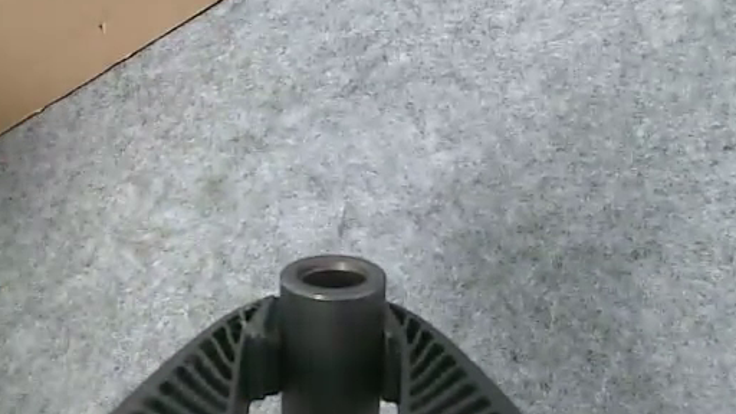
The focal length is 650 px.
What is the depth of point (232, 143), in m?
0.29
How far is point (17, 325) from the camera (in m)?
0.27
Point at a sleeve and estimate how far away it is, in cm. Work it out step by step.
Location: (331, 384)
Endpoints: (282, 362), (384, 362)
Apparent size = 384 - 282 = 102 px
True size: about 1.9 cm
Depth = focal length * true size / apparent size = 650 * 1.9 / 102 = 12.1 cm
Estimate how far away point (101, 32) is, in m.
0.31
